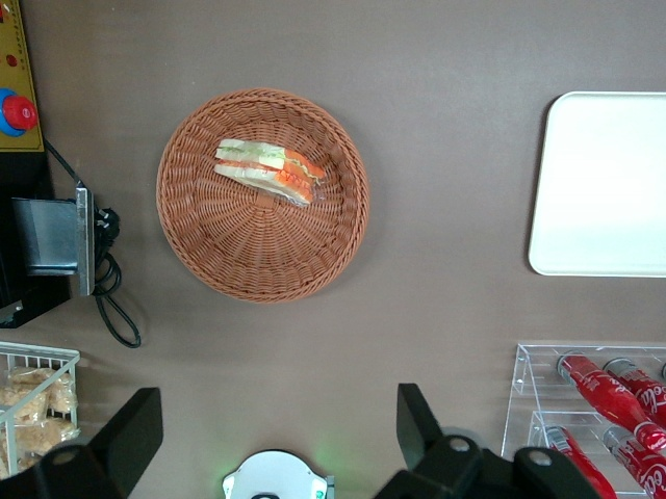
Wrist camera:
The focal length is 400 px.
**Which vertical way does the arm shift, in its camera's picture, to aim straight at the sandwich near (x=269, y=171)?**
up

**How far is the sandwich near (x=269, y=171) in front of your fingers, counting only the gripper's forward direction?**
327 mm

**Tell me if the sandwich near (x=269, y=171) is further right than the fingers. (Y/N)**
N

